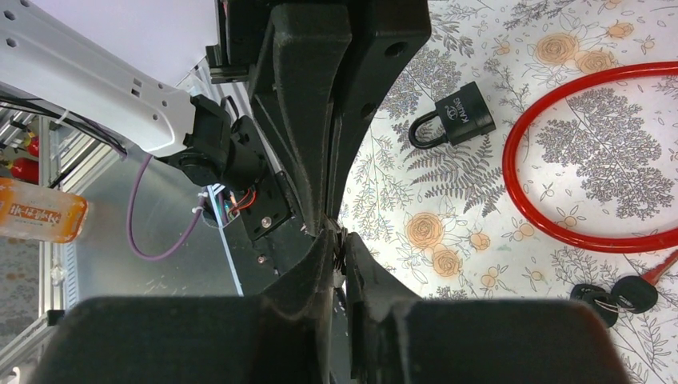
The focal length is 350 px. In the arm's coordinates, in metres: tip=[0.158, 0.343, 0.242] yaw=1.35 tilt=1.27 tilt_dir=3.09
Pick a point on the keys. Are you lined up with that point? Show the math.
Keys: pixel (636, 294)
Spot straight below the gripper: (450, 286)
Offset right in the picture: about 0.145 m
Offset up in the picture: about -0.014 m
Picture right, in the arm's axes = (cos(yaw), sin(yaw)) = (cos(1.35), sin(1.35)) = (0.219, 0.976)
Picture up, in the arm's axes = (-sin(yaw), cos(yaw)) = (-0.976, 0.219)
Move = offset right * picture right + offset up * picture up = 0.145 * (0.219, 0.976) + (-0.014) * (-0.976, 0.219) = (0.045, 0.138) m
Target = tip + move = (0.158, 0.343) + (0.045, 0.138) = (0.203, 0.481) m
Distance to move = sqrt(0.045^2 + 0.138^2) = 0.145 m
Lined up (within 0.02 m)? 0.145 >= 0.02, so no
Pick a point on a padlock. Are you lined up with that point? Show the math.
Padlock: pixel (452, 120)
Spot straight below the gripper: (450, 286)
Offset right in the picture: about 0.025 m
Offset up in the picture: about 0.167 m
Picture right, in the arm's axes = (cos(yaw), sin(yaw)) = (cos(1.35), sin(1.35)) = (0.219, 0.976)
Picture up, in the arm's axes = (-sin(yaw), cos(yaw)) = (-0.976, 0.219)
Move = offset right * picture right + offset up * picture up = 0.025 * (0.219, 0.976) + 0.167 * (-0.976, 0.219) = (-0.158, 0.061) m
Target = tip + move = (0.158, 0.343) + (-0.158, 0.061) = (0.000, 0.404) m
Distance to move = sqrt((-0.158)^2 + 0.061^2) = 0.169 m
Lined up (within 0.02 m)? 0.169 >= 0.02, so no
